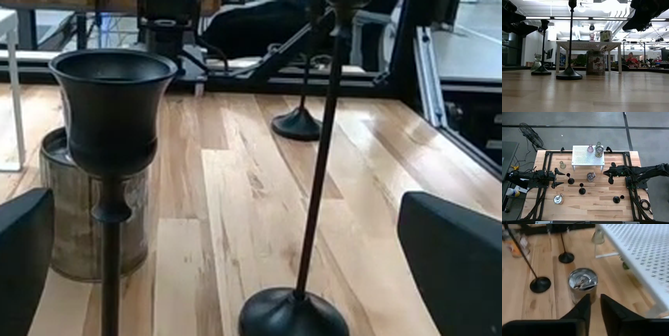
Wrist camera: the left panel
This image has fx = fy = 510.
**Which way is the black holder at (x=113, y=116), left or right of the gripper jaws? Reply in plain English.**
Easy: left.

**How far ahead, along the approach direction, is the black holder at (x=113, y=116) from the gripper fingers? Report lengths in inches. Reply in plain English.**
0.8 inches from the fingertips.

